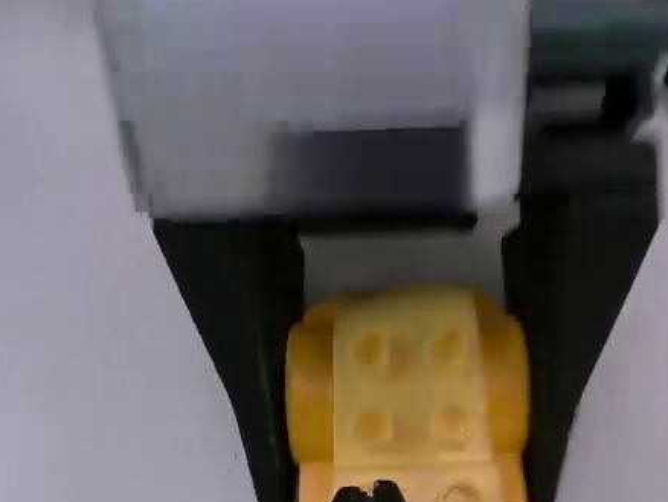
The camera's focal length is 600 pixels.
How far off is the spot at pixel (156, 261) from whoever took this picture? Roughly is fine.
20 cm
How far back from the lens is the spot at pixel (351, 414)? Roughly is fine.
12 cm
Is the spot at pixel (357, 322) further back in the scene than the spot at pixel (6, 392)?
no
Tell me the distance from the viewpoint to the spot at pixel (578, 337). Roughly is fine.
12 cm
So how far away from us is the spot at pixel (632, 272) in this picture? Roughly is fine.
11 cm
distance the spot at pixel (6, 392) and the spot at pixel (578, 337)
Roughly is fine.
16 cm
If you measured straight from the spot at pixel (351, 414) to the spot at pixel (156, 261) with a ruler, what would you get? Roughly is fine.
10 cm
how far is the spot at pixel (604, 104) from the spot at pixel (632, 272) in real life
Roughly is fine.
3 cm
